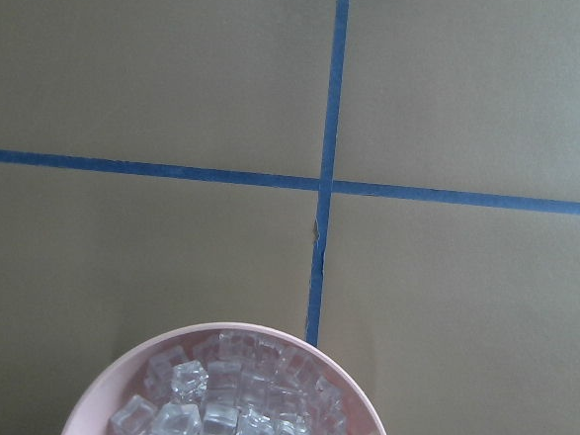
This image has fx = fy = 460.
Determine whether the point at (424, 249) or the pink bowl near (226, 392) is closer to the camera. The pink bowl near (226, 392)
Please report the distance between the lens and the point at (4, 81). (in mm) 374 mm
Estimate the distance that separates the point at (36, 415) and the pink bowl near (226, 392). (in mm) 170 mm
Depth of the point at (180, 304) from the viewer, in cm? 36.7 cm
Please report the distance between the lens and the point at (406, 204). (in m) 0.370 m
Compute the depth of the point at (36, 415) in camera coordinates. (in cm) 36.3 cm
